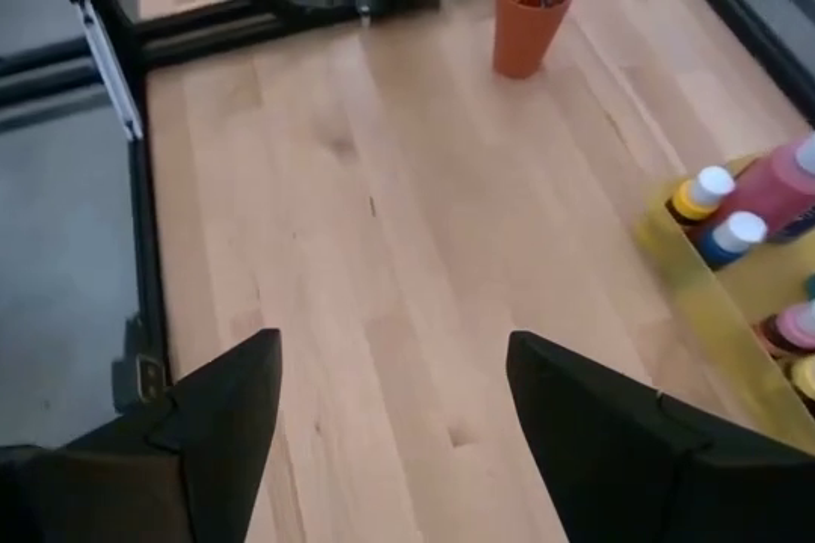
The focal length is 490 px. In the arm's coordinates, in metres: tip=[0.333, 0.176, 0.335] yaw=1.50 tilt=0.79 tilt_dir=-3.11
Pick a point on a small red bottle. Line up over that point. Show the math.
Small red bottle: at (790, 180)
Going straight down, the gripper lands at: (407, 455)
Offset right in the picture: about 0.286 m
Offset up in the picture: about 0.177 m
Picture right, in the arm's axes = (cos(yaw), sin(yaw)) = (cos(1.50), sin(1.50)) = (0.071, 0.997)
Picture up, in the arm's axes = (-sin(yaw), cos(yaw)) = (-0.997, 0.071)
Move = offset right * picture right + offset up * picture up = 0.286 * (0.071, 0.997) + 0.177 * (-0.997, 0.071) = (-0.156, 0.298) m
Goal = tip + move = (0.333, 0.176) + (-0.156, 0.298) = (0.177, 0.474) m
Length of the move = sqrt((-0.156)^2 + 0.298^2) = 0.336 m
Lined up to begin with (within 0.02 m)? 0.336 >= 0.02, so no
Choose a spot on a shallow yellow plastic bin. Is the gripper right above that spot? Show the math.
Shallow yellow plastic bin: at (726, 299)
Going straight down, the gripper lands at: (407, 455)
Offset right in the picture: about 0.261 m
Offset up in the picture: about 0.111 m
Picture right, in the arm's axes = (cos(yaw), sin(yaw)) = (cos(1.50), sin(1.50)) = (0.071, 0.997)
Picture up, in the arm's axes = (-sin(yaw), cos(yaw)) = (-0.997, 0.071)
Move = offset right * picture right + offset up * picture up = 0.261 * (0.071, 0.997) + 0.111 * (-0.997, 0.071) = (-0.092, 0.268) m
Goal = tip + move = (0.333, 0.176) + (-0.092, 0.268) = (0.241, 0.444) m
Length of the move = sqrt((-0.092)^2 + 0.268^2) = 0.283 m
Lined up (within 0.02 m)? 0.283 >= 0.02, so no
